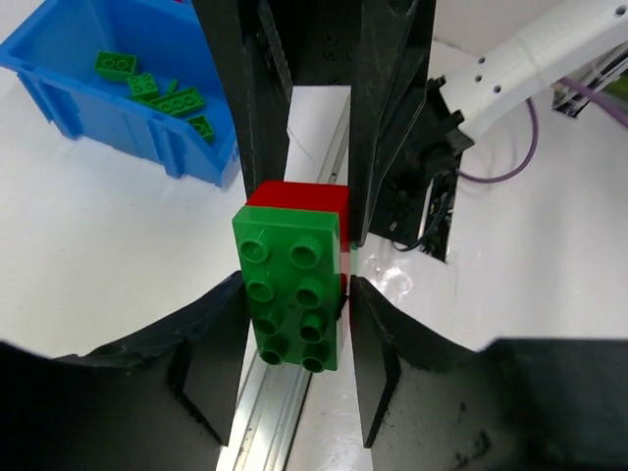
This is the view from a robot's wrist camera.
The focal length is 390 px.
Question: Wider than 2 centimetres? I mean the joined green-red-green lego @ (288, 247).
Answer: yes

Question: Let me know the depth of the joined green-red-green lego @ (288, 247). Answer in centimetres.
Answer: 11.7 centimetres

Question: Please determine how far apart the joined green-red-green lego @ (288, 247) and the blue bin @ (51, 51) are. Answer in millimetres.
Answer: 466 millimetres

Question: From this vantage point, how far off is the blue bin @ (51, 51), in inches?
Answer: 16.6 inches

